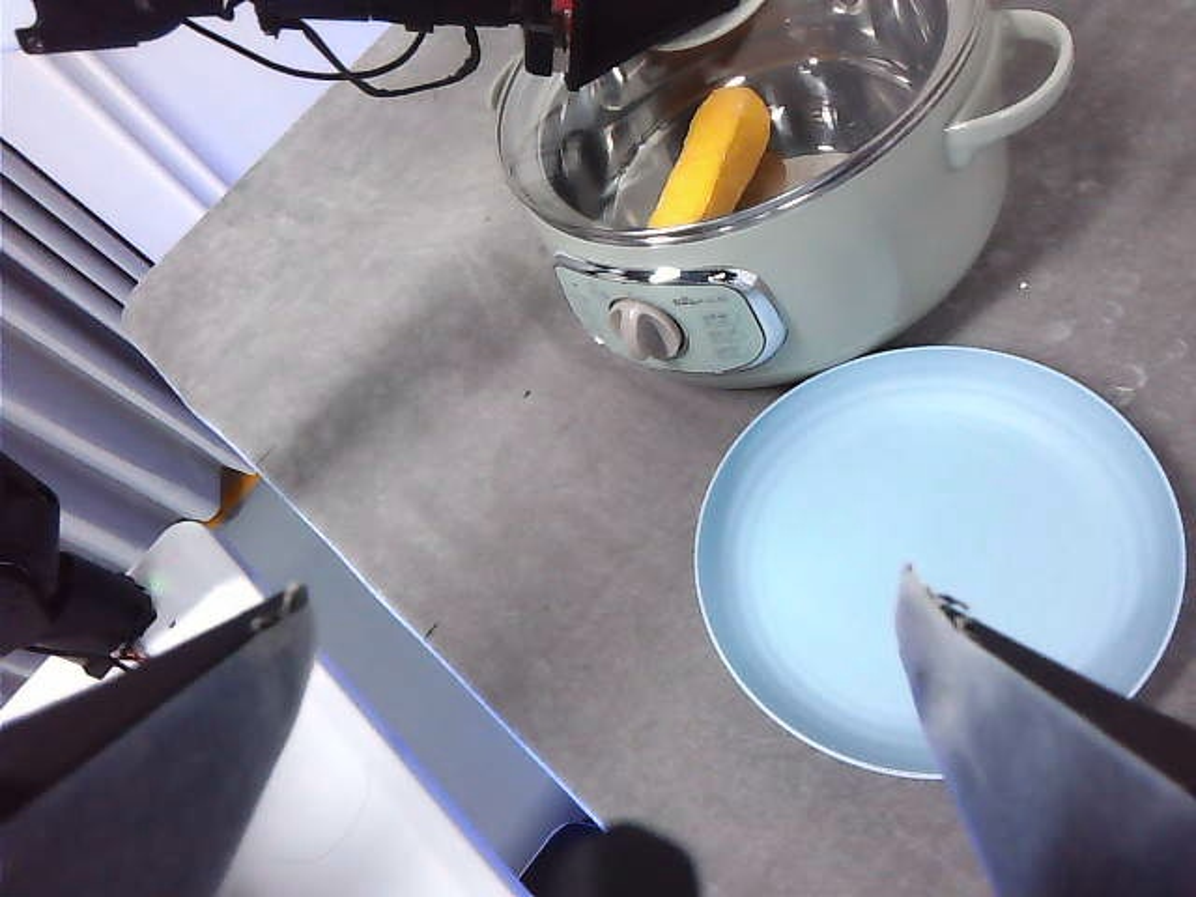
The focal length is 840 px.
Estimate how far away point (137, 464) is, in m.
1.60
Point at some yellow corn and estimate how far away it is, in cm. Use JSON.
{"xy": [709, 159], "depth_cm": 46.1}
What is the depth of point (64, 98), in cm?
129.0
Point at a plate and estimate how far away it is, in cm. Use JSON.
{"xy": [937, 542], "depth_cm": 38.6}
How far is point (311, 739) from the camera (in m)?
0.47
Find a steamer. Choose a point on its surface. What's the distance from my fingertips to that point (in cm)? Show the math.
Where the fingertips would meet: at (612, 608), depth ≈ 13.4 cm
Steamer: at (823, 243), depth ≈ 36.6 cm
Forward = object depth − fingertip depth = 36.6 − 13.4 = 23.2 cm
Right of the fingertips ≈ 9.1 cm
Down from the fingertips ≈ -11.4 cm
Straight-line distance = √(forward² + right² + down²) = √(23.2² + 9.1² + (-11.4)²) = 27.4 cm
